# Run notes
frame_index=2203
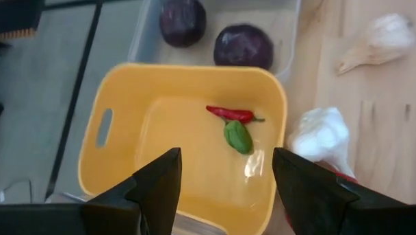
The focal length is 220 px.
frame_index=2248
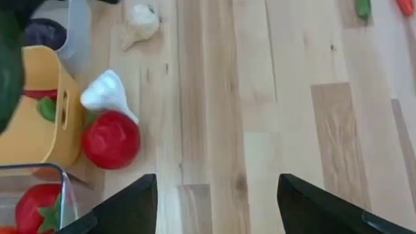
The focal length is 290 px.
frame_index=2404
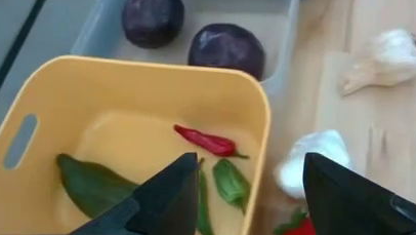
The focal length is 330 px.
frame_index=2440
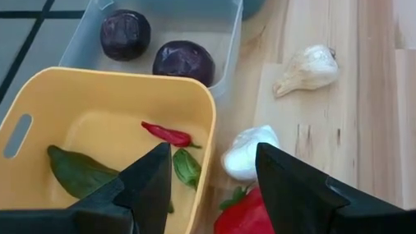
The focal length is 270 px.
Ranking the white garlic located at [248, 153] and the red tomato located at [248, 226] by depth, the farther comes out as the white garlic.
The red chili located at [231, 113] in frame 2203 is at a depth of 0.26 metres.
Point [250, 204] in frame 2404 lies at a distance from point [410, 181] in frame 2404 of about 0.14 metres.
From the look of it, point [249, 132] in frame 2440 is 0.25 metres from the camera.
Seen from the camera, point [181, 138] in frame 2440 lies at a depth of 0.28 metres.
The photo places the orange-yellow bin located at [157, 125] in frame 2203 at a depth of 0.30 metres.
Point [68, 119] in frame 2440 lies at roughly 0.30 metres from the camera.
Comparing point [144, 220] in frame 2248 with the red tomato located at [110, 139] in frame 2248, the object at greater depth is the red tomato located at [110, 139] in frame 2248.
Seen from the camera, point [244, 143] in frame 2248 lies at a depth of 0.36 metres.
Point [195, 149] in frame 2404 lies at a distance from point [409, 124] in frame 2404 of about 0.18 metres.
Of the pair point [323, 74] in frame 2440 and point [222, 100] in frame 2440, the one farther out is point [222, 100] in frame 2440.
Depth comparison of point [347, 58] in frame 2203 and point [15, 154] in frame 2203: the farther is point [15, 154] in frame 2203.
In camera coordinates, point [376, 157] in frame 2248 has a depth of 0.35 metres.
